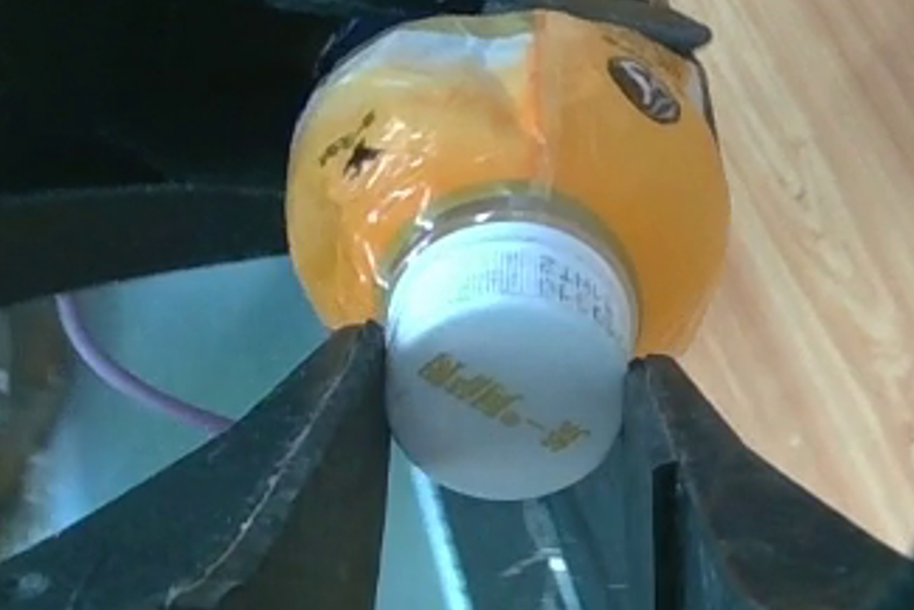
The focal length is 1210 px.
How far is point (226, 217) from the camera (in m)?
0.202
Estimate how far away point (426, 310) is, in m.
0.139
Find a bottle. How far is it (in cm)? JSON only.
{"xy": [504, 170], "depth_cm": 15.4}
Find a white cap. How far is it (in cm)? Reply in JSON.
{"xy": [504, 307], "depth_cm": 13.6}
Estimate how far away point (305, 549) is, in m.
0.102
